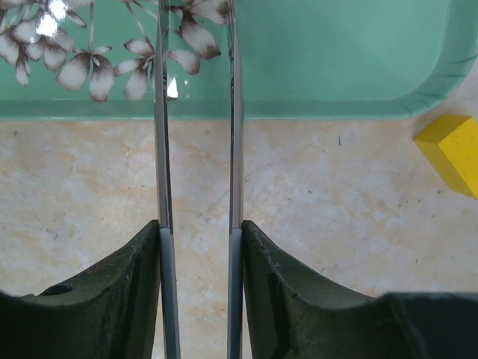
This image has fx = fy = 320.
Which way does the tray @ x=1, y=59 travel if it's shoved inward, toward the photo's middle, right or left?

Right.

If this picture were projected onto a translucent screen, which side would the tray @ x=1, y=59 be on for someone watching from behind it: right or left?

Right.

